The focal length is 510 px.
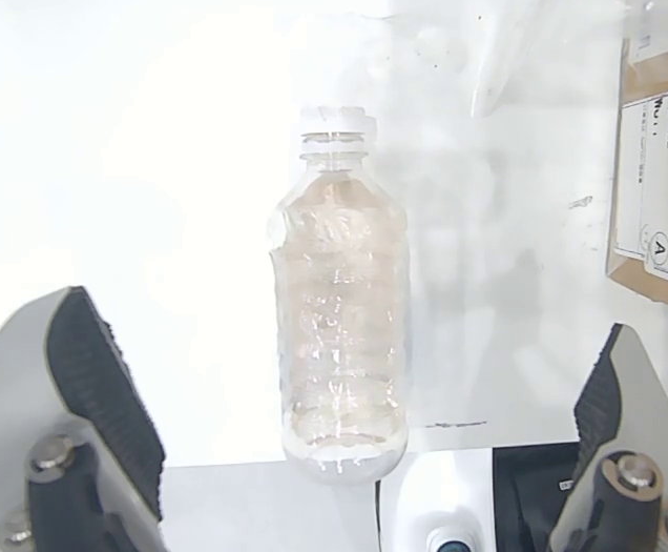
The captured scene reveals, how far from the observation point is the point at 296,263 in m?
0.242

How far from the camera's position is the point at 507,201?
27.2 cm

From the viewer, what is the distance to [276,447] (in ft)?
1.022

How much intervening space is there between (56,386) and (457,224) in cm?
22.4

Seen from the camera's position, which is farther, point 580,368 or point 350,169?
point 580,368

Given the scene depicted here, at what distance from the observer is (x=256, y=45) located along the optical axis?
258mm

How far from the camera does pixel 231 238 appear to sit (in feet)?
0.926

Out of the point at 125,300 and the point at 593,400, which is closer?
the point at 593,400

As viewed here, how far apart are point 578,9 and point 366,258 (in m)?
0.163

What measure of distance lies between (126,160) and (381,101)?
13.9cm

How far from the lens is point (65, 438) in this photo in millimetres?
85

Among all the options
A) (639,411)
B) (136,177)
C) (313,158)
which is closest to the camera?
(639,411)

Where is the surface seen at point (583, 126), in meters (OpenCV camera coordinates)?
(0.132, -0.079, 0.261)

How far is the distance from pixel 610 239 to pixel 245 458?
0.837ft

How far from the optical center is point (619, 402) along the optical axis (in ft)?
0.320

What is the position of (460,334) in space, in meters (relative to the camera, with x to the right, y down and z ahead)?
(0.075, 0.035, 0.291)

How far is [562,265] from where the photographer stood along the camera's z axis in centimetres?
27.9

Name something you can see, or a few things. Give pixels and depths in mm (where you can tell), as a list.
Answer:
- clear bottle (341,311)
- table (18,5): 257 mm
